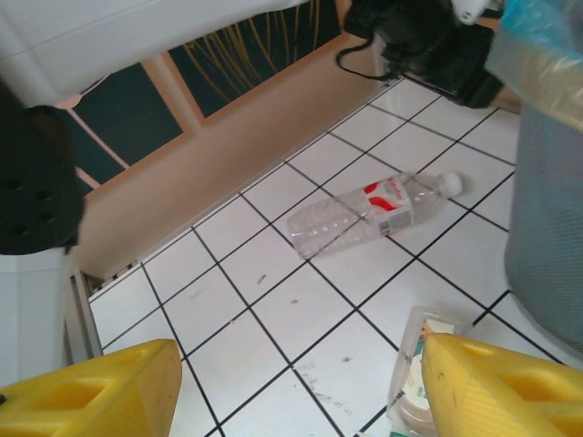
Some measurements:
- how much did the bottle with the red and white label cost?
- can't tell from the photo
- What's the z-distance of the light-blue plastic bag near x=547, y=27 from the camera?
- 190 mm
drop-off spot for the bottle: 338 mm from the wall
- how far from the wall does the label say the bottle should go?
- 338 mm
- Pixel x=244, y=307 or pixel x=545, y=194, farther from camera?
- pixel x=244, y=307
- Give me the range from the camera to pixel x=86, y=187.
- 557 mm
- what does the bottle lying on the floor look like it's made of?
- it looks like it's made of clear plastic.
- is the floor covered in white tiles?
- yes, it is
- Of the spot near x=414, y=382 and pixel x=418, y=158, which is a longer way from the camera?
- pixel x=418, y=158
